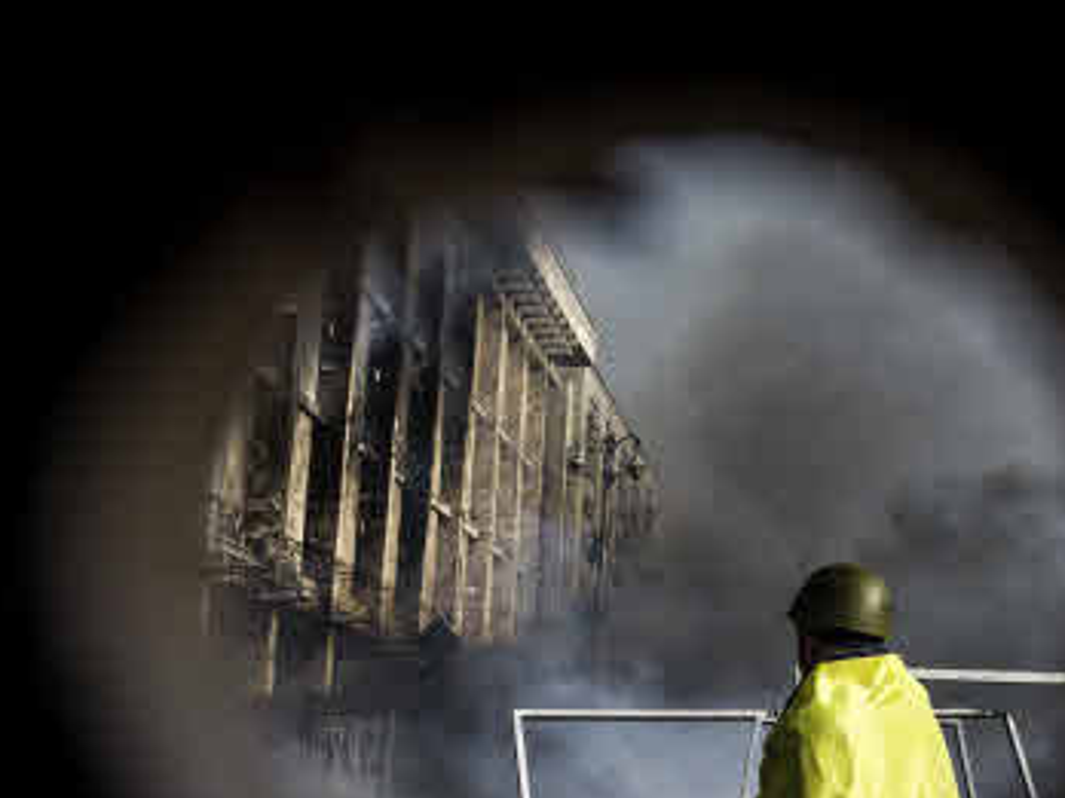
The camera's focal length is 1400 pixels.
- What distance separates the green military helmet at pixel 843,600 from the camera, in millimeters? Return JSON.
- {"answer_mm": 3707}
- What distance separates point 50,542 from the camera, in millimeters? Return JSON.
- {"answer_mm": 2194}
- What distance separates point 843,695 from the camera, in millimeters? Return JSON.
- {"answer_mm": 3498}
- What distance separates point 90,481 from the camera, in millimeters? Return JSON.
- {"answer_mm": 2244}
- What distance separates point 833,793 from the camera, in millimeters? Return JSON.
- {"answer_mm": 3381}
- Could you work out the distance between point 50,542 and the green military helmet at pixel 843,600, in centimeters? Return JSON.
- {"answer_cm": 206.6}
